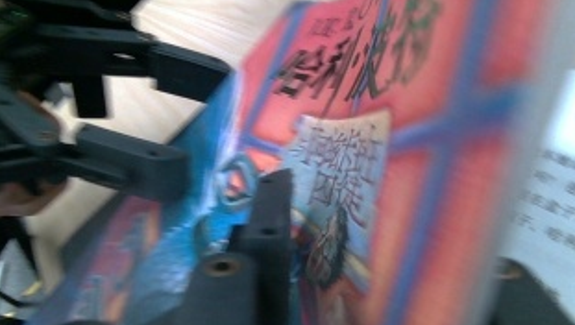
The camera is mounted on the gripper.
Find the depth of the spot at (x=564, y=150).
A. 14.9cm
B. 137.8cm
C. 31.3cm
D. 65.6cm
A
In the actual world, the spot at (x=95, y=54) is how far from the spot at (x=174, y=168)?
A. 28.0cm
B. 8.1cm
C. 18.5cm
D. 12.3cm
B
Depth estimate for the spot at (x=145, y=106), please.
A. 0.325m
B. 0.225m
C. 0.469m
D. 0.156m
A
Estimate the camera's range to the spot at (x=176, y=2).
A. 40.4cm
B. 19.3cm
A
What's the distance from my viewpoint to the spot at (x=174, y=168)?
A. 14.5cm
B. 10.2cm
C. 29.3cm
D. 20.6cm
A
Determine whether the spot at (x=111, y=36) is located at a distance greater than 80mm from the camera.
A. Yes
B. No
A
